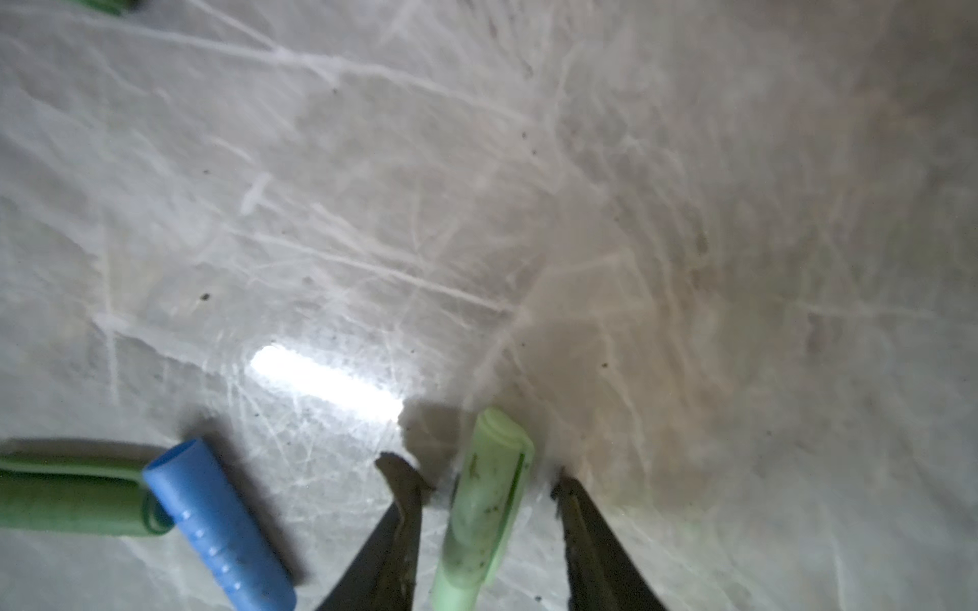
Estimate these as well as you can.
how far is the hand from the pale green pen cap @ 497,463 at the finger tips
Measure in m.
0.019

